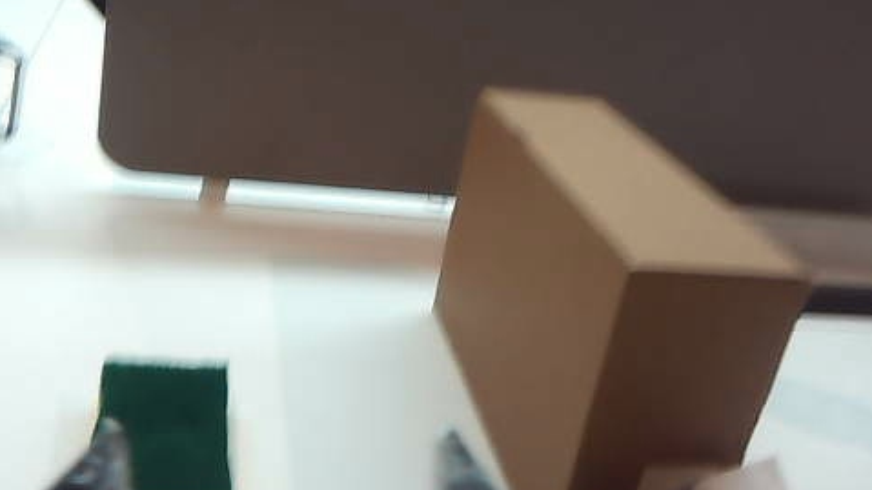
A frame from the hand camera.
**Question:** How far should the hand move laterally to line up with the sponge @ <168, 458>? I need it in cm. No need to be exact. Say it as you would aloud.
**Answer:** nine centimetres to the left

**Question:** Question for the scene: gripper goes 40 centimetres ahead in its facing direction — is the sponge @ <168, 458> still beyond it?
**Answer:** no

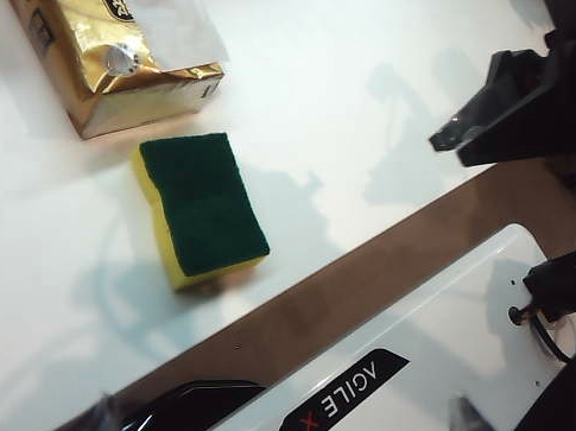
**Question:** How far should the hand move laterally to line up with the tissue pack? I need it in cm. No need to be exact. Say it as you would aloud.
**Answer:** fifteen centimetres to the left

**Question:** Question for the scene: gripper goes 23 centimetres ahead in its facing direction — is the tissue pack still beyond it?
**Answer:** yes

